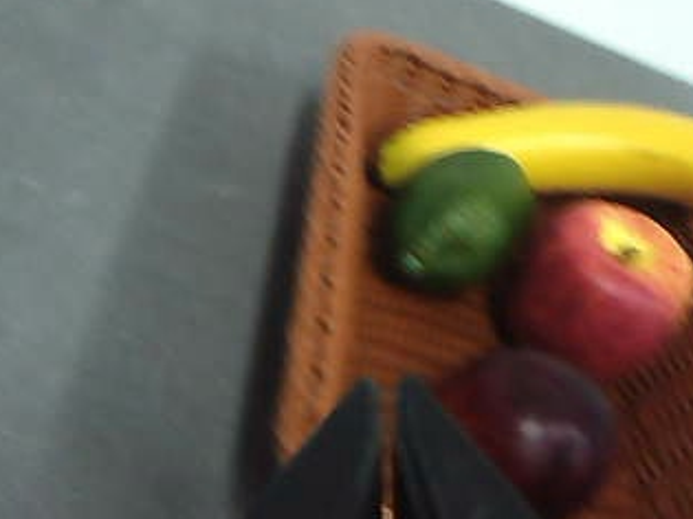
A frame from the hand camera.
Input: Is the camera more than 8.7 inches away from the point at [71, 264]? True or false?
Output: true
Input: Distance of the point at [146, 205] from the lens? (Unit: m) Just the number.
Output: 0.415
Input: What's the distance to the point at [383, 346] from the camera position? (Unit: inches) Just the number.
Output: 15.7
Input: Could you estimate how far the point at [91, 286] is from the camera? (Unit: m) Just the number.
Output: 0.370
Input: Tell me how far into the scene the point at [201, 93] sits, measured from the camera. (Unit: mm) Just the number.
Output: 491
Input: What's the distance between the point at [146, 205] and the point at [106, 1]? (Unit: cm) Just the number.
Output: 15.9
